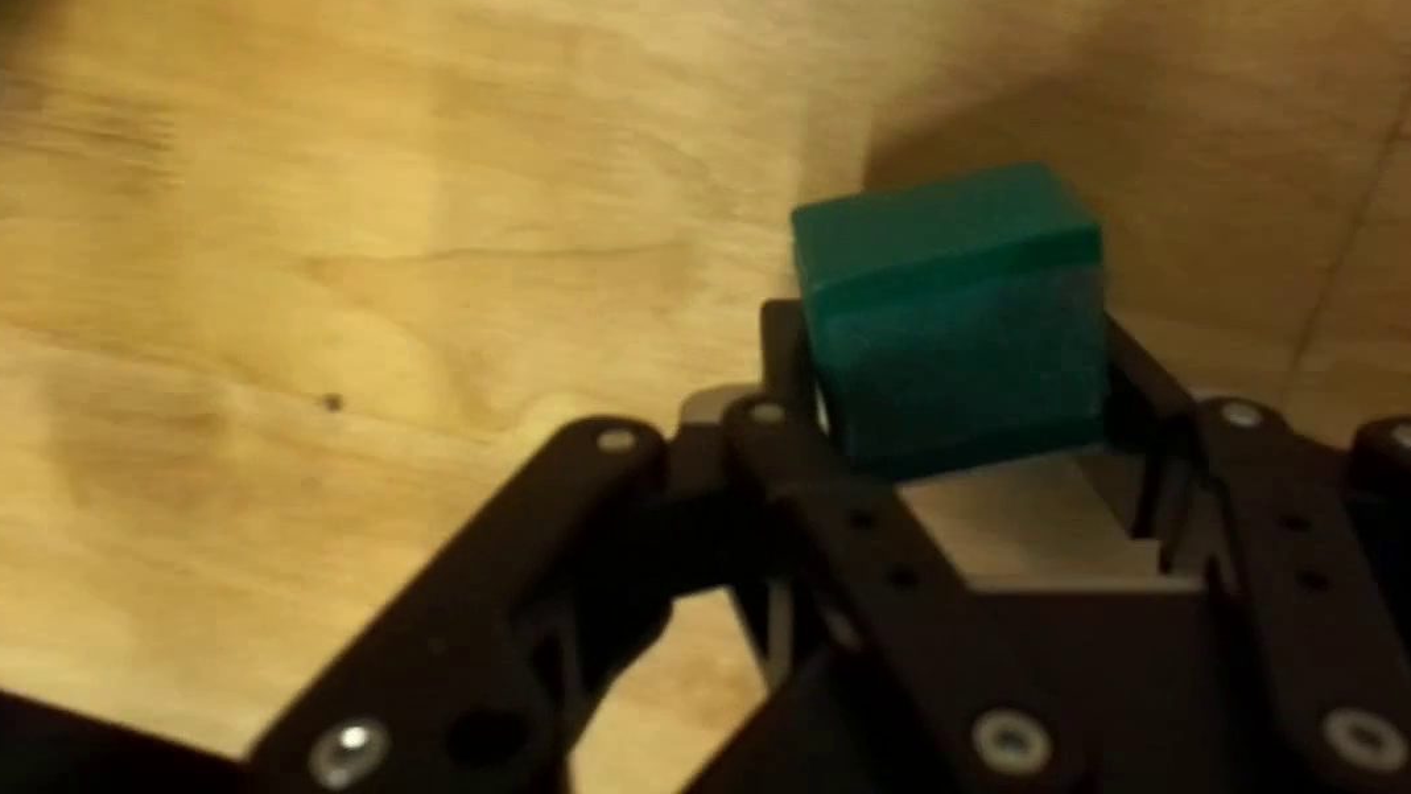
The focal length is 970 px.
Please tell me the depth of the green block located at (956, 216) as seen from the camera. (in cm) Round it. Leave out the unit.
15

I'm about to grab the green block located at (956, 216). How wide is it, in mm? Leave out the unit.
43

